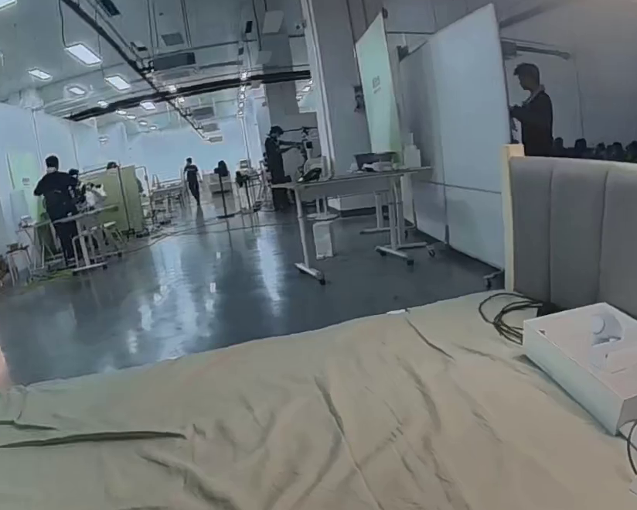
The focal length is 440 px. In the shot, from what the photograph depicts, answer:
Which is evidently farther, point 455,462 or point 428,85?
point 428,85

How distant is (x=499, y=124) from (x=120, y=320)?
293.9cm

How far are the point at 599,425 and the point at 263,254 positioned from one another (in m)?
4.088

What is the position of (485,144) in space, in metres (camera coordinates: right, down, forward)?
(1.126, -0.777, 2.841)

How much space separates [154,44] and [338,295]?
645.1 cm

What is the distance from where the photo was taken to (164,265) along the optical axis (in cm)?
462.4

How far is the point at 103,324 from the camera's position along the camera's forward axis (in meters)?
2.986

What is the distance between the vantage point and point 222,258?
15.074ft

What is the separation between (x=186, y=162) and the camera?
21.443ft

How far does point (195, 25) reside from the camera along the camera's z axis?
693.8 cm

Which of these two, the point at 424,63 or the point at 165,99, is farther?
the point at 165,99

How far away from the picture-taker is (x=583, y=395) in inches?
23.06

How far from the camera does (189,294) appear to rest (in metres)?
3.435

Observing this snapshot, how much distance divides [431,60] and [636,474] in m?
3.565

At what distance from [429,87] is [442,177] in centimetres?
78.4

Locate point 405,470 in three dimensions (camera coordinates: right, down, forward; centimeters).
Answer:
(11.7, 26.9, 51.0)

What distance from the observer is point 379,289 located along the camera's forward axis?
9.606ft

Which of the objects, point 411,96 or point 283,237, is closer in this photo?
point 411,96

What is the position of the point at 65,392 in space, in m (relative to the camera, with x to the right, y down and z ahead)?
(-0.555, 0.283, 0.822)

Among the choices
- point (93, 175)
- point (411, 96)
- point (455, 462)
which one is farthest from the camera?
point (93, 175)

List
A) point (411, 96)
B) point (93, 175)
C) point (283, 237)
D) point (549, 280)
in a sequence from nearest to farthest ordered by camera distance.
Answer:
point (549, 280)
point (411, 96)
point (283, 237)
point (93, 175)

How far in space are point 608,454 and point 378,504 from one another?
326mm

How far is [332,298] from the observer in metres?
2.855
